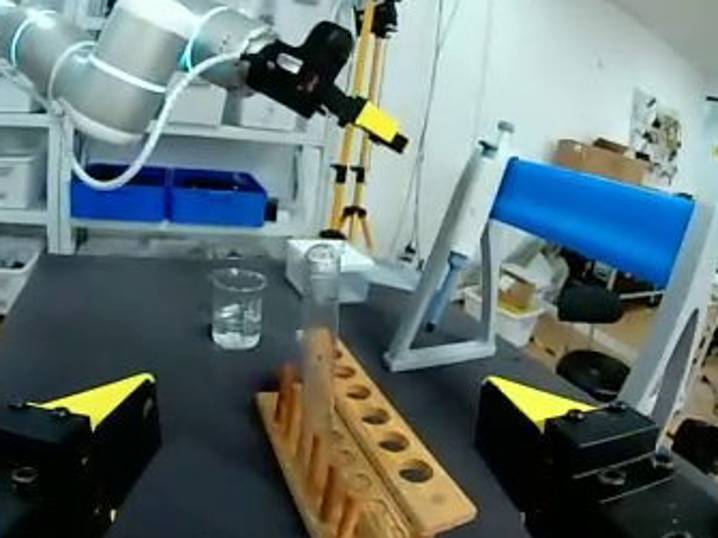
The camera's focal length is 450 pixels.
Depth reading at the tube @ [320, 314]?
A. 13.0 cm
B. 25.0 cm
B
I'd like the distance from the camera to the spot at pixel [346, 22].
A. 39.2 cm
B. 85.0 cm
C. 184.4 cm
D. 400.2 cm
C
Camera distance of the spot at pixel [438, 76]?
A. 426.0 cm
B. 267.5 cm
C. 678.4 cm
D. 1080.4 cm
B
